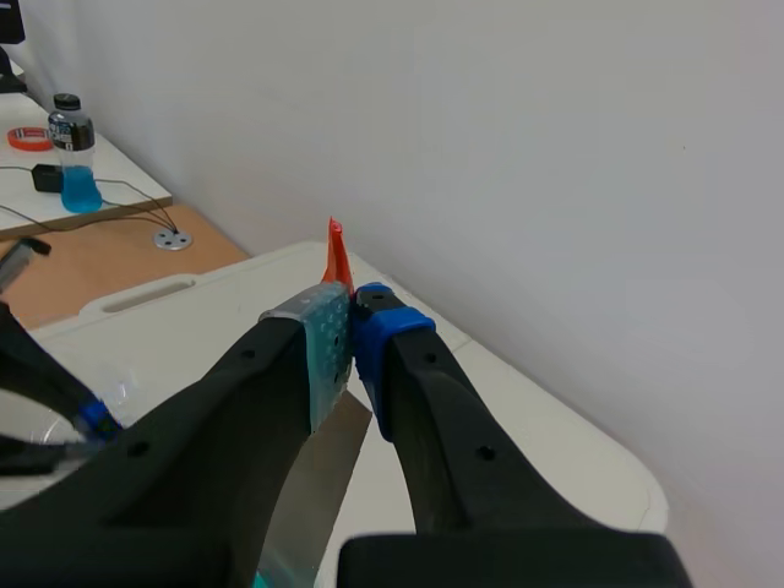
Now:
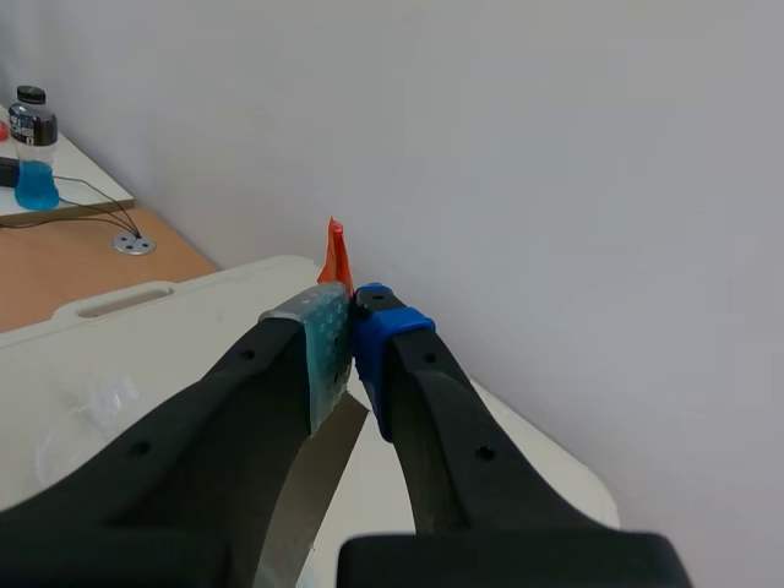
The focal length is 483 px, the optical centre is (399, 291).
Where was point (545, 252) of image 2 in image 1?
[575, 223]
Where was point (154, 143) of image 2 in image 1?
[186, 140]
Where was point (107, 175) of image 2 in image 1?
[146, 175]
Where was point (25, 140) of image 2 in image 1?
[64, 146]
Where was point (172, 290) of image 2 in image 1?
[193, 282]
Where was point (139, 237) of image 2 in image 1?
[176, 232]
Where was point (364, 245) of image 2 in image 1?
[388, 227]
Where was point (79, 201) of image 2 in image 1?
[120, 202]
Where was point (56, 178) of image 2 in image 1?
[98, 181]
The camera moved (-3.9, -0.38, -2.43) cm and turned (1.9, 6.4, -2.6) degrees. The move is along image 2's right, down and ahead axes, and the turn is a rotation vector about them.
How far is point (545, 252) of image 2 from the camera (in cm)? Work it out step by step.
In image 1: (575, 223)
Lens distortion: small
Without the rotation = (575, 223) rotated by (-1.9, -6.4, 2.6) degrees = (518, 248)
Shift in x = 518 − 545 = -27 px
Pixels from centre = 518 − 399 = 119 px
Depth = (focal length × move right − pixels from centre × move ahead) ÷ shift = (483 × (-3.9) − 119 × (-2.43)) ÷ (-27) = (-1883.7 − (-289.17)) ÷ (-27) = -1594.53 ÷ (-27) = 59.1 cm
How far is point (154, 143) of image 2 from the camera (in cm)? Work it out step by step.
In image 1: (186, 140)
Lens distortion: small
Without the rotation = (186, 140) rotated by (-1.9, -6.4, 2.6) degrees = (128, 138)
Shift in x = 128 − 154 = -26 px
Pixels from centre = 128 − 399 = -271 px
Depth = (focal length × move right − pixels from centre × move ahead) ÷ shift = (483 × (-3.9) − (-271) × (-2.43)) ÷ (-26) = (-1883.7 − 658.53) ÷ (-26) = -2542.23 ÷ (-26) = 97.8 cm
